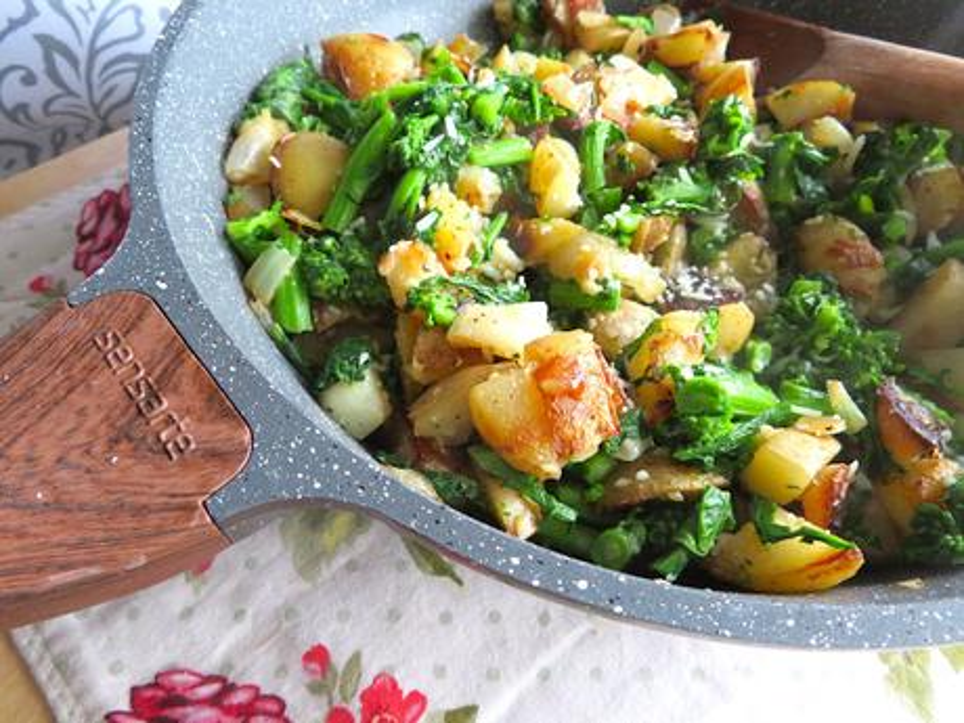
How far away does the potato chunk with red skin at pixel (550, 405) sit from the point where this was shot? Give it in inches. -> Approximately 15.6 inches
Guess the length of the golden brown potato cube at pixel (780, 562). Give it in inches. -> Approximately 1.5 inches
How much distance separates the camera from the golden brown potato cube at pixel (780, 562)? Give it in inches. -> Approximately 15.8 inches
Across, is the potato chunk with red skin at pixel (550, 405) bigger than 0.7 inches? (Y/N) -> Y
